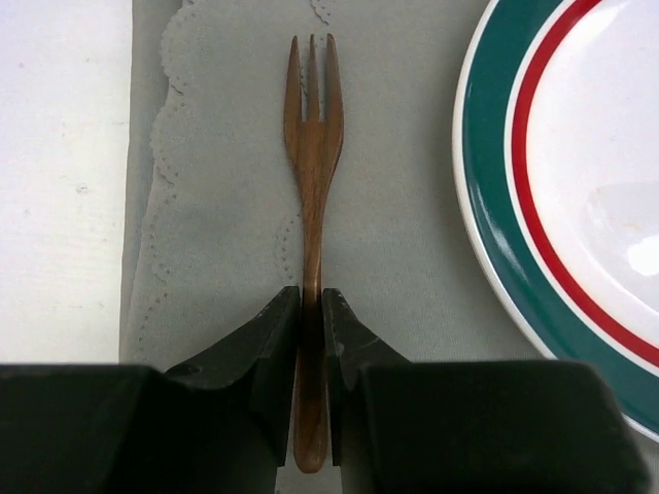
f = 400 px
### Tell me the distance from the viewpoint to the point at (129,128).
185mm

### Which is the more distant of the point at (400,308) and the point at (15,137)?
the point at (15,137)

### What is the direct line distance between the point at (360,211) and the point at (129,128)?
116mm

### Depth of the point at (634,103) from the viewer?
140mm

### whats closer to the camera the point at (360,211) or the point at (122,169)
the point at (360,211)

